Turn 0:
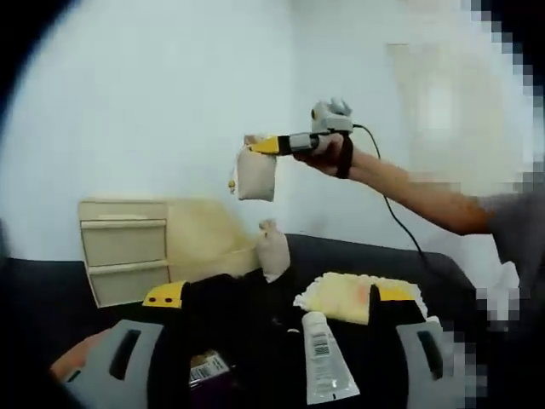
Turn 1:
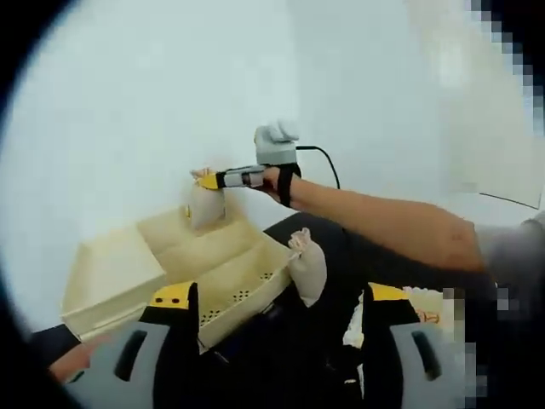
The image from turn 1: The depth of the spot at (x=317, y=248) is 27 cm.
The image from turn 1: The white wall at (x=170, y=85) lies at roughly 27 cm from the camera.
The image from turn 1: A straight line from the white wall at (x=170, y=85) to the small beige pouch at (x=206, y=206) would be 27 cm long.
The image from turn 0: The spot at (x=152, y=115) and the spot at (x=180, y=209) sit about 26 cm from each other.
